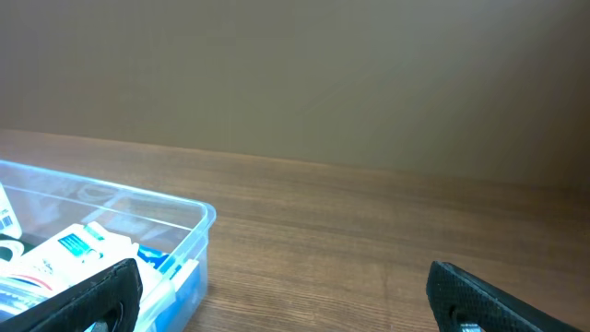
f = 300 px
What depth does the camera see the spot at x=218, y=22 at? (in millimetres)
544 millimetres.
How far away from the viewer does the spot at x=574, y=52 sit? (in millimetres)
496 millimetres.
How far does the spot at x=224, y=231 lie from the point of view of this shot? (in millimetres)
413 millimetres.
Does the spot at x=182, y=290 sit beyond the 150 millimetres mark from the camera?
Yes.
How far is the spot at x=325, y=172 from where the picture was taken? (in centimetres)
59.8 centimetres.
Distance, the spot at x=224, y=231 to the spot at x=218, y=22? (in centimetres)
37.7 centimetres.
